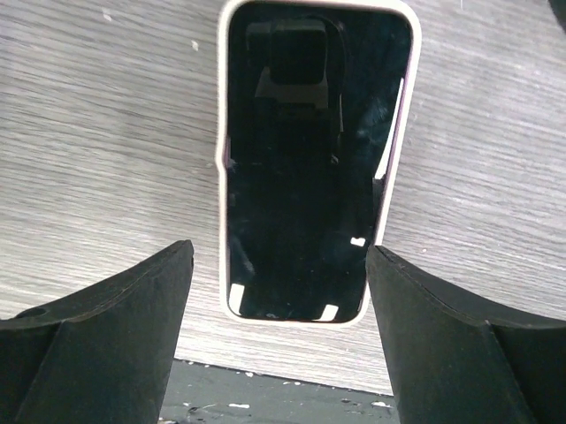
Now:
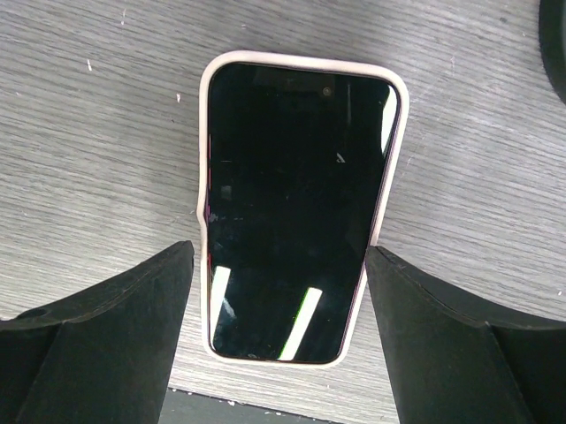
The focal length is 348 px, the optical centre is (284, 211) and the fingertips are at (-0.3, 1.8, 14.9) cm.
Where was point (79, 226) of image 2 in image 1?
[94, 186]
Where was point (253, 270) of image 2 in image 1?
[272, 219]
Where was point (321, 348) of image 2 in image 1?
[340, 305]
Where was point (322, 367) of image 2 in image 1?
[341, 327]
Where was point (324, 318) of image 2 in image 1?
[342, 271]
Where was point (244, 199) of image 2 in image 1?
[262, 146]
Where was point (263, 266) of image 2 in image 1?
[282, 217]
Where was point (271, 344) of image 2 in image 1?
[291, 303]
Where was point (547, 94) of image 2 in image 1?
[552, 27]
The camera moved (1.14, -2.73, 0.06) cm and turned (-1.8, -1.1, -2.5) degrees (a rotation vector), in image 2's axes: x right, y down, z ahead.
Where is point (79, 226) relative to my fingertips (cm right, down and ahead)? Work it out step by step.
Match in image 1: (94, 186)
Lens distortion: small
Without the rotation = (94, 186) rotated by (1.8, 1.1, 2.5) degrees = (104, 167)
Parallax in y = 167 - 226 = -59 px
Pixels from centre = 167 - 211 = -44 px
Depth = (focal length · move down - pixels from centre · move ahead) / parallax = (348 · (-2.73) - (-44) · 0.06) / (-59) = (-950.04 - (-2.64)) / (-59) = -947.4 / (-59) = 16.1 cm
Right of the camera = (x - centre x) · depth / focal length = (79 - 284) · 16.1 / 348 = -9.5 cm
Down from the camera = (y - centre y) · depth / focal length = (226 - 211) · 16.1 / 348 = 0.7 cm
From the fingertips = (right, down, depth) - fingertips = (-9.5, 0.7, 16.1) - (-0.3, 1.8, 14.9) = (-9.2, -1.1, 1.2) cm
Is that point where the fingertips would close? no
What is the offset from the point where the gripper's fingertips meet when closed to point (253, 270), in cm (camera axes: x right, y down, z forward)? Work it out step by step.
Match in image 1: (272, 219)
Lens distortion: small
Without the rotation = (272, 219) rotated by (1.8, 1.1, 2.5) degrees = (279, 208)
Parallax in y = 208 - 270 = -62 px
Pixels from centre = 208 - 211 = -3 px
Depth = (focal length · move down - pixels from centre · move ahead) / parallax = (348 · (-2.73) - (-3) · 0.06) / (-62) = (-950.04 - (-0.18)) / (-62) = -949.86 / (-62) = 15.3 cm
Right of the camera = (x - centre x) · depth / focal length = (253 - 284) · 15.3 / 348 = -1.4 cm
Down from the camera = (y - centre y) · depth / focal length = (270 - 211) · 15.3 / 348 = 2.6 cm
From the fingertips = (right, down, depth) - fingertips = (-1.4, 2.6, 15.3) - (-0.3, 1.8, 14.9) = (-1.1, 0.8, 0.4) cm
Is that point where the fingertips would close? yes
